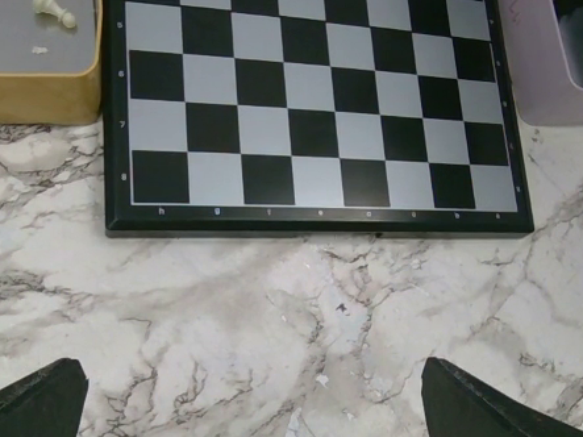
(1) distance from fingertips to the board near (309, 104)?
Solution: About 25.4cm straight-line.
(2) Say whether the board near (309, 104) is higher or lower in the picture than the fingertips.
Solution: In the picture, the board near (309, 104) appears higher than the fingertips.
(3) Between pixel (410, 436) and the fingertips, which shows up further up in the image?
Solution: The fingertips are further up in the image.
